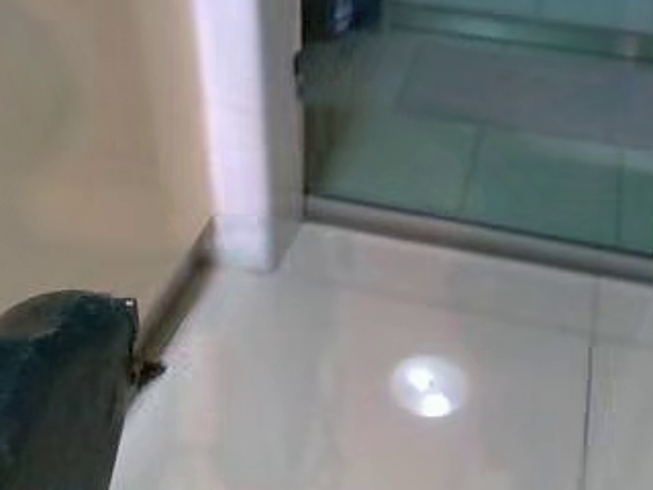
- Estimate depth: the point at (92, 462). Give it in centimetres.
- 8.7 centimetres
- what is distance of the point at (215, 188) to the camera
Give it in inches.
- 44.5 inches
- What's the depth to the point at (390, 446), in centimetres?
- 101.5 centimetres
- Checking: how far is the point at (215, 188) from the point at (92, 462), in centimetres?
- 105.4 centimetres
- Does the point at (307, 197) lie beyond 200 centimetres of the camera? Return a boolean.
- false
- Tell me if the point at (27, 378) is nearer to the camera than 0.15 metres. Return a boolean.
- true
